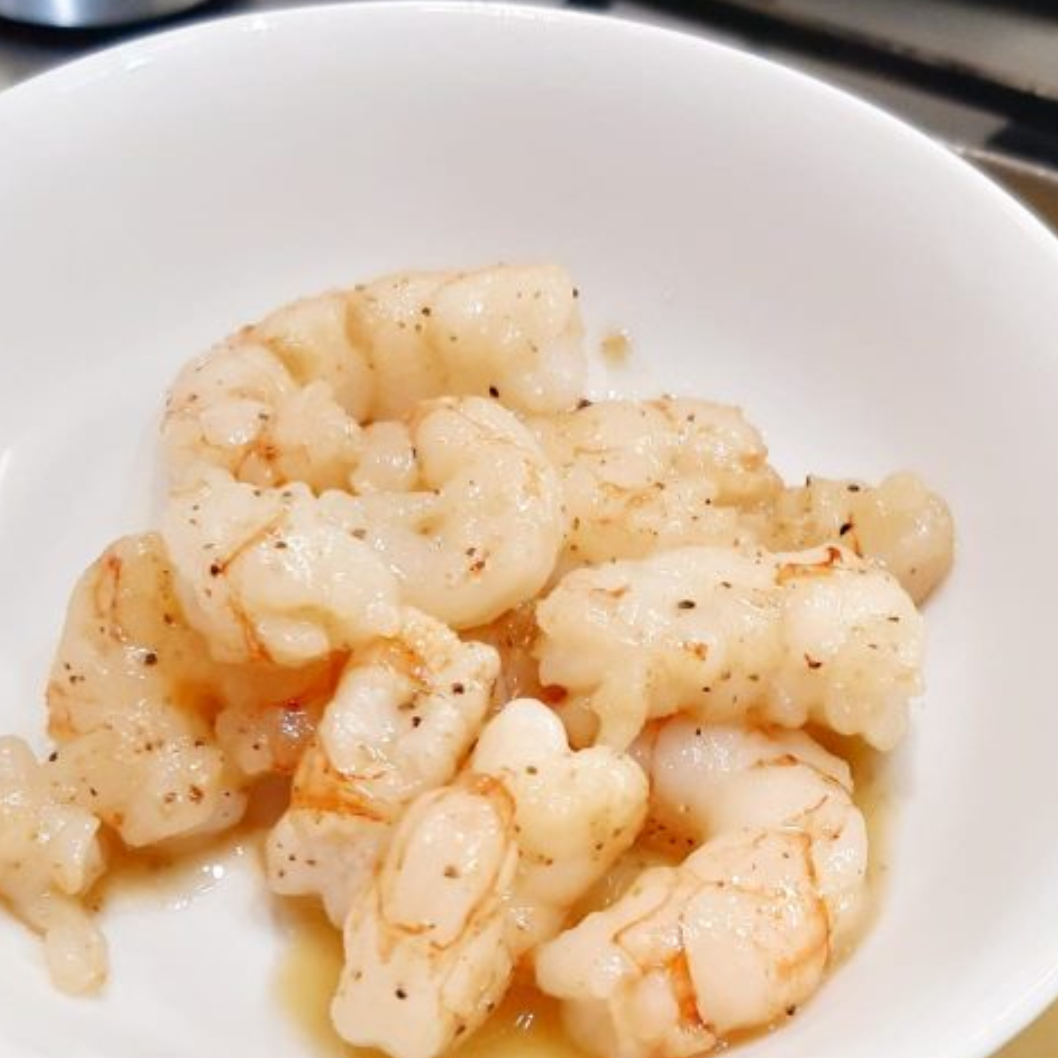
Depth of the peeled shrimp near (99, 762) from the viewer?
About 292 millimetres.
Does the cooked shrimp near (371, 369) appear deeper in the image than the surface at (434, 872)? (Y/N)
Y
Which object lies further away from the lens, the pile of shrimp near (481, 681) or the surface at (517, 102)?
The more distant is the surface at (517, 102).
